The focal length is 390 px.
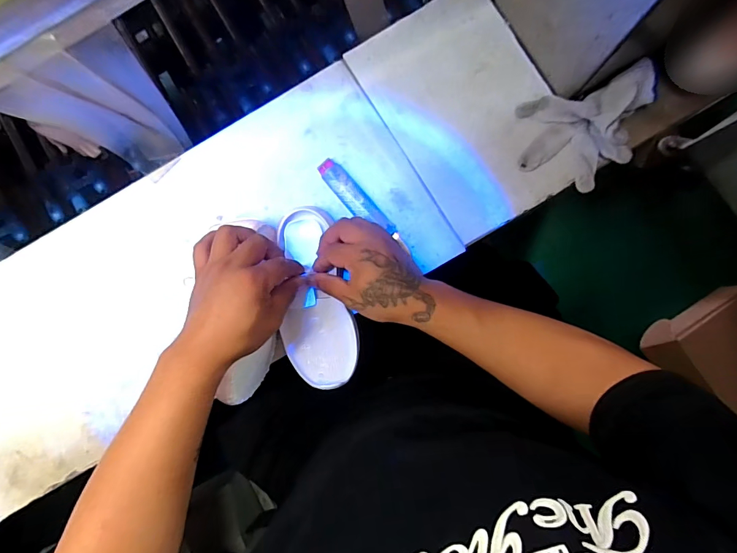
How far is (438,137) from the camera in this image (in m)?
0.487

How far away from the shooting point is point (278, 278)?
384mm

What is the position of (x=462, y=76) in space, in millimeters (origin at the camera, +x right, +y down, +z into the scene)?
(121, -256, 499)

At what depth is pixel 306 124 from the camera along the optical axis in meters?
0.501

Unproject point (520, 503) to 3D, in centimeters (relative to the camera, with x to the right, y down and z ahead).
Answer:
(9.1, 13.6, 23.4)

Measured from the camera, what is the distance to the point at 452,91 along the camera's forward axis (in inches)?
19.46

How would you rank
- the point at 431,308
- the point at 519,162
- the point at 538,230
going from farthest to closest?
the point at 538,230
the point at 519,162
the point at 431,308

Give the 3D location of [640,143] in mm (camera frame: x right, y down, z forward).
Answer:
(337, -164, 482)

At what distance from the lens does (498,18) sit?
49.7 centimetres

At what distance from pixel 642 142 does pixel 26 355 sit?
0.838 meters

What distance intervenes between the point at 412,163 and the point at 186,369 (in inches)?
13.55

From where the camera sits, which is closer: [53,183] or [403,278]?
[403,278]

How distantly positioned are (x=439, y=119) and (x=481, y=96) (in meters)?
0.063

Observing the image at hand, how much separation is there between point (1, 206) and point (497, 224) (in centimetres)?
72.0

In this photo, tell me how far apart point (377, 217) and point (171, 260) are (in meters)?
0.286

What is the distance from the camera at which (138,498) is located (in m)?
0.305

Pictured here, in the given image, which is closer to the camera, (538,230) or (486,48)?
(486,48)

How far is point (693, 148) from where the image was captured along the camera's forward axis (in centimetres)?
103.6

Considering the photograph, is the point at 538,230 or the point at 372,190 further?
the point at 538,230

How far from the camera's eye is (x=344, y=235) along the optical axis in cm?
42.9

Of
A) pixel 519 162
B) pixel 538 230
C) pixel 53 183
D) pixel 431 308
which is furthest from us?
pixel 538 230

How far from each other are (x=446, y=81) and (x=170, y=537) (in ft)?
1.856

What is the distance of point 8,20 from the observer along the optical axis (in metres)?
0.289
